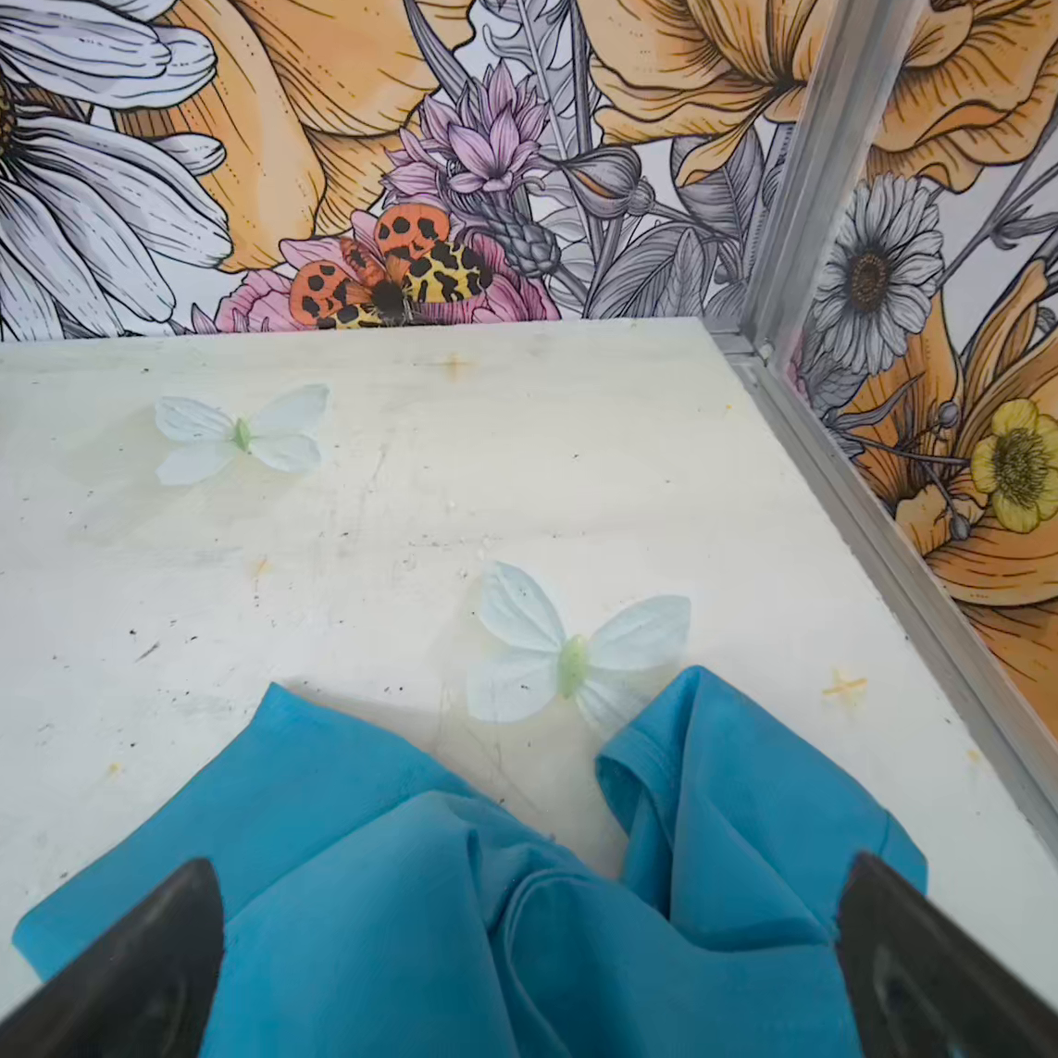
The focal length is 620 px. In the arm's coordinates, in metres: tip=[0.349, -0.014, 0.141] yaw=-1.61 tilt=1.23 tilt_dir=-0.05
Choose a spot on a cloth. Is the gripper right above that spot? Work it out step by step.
Cloth: pixel (426, 889)
Going straight down, the gripper lands at: (510, 990)
Error right in the image ≈ -0.021 m
Error up in the image ≈ 0.015 m
Image right, in the arm's axes = (cos(yaw), sin(yaw)) = (cos(-1.61), sin(-1.61)) = (-0.039, -0.999)
Image up, in the arm's axes = (-sin(yaw), cos(yaw)) = (0.999, -0.039)
Move = error right × image right + error up × image up = -0.021 × (-0.039, -0.999) + 0.015 × (0.999, -0.039) = (0.016, 0.020) m
New position = tip + move = (0.349, -0.014) + (0.016, 0.020) = (0.365, 0.006) m
Distance to move = √(0.016² + 0.020²) = 0.026 m
Lined up (within 0.02 m)? 0.026 ≥ 0.02, so no
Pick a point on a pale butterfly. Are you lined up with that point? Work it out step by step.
Pale butterfly: pixel (574, 653)
Going straight down, the gripper lands at: (510, 990)
Error right in the image ≈ 0.028 m
Error up in the image ≈ 0.132 m
Image right, in the arm's axes = (cos(yaw), sin(yaw)) = (cos(-1.61), sin(-1.61)) = (-0.039, -0.999)
Image up, in the arm's axes = (-sin(yaw), cos(yaw)) = (0.999, -0.039)
Move = error right × image right + error up × image up = 0.028 × (-0.039, -0.999) + 0.132 × (0.999, -0.039) = (0.131, -0.033) m
New position = tip + move = (0.349, -0.014) + (0.131, -0.033) = (0.480, -0.047) m
Distance to move = √(0.131² + (-0.033)²) = 0.135 m
Lined up (within 0.02 m)? 0.135 ≥ 0.02, so no
